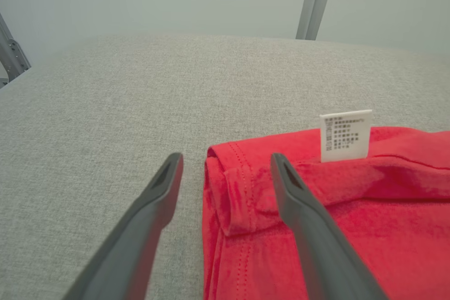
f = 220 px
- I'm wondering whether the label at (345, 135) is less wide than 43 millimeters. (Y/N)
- Y.
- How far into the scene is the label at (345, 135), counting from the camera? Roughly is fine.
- Roughly 123 millimeters.
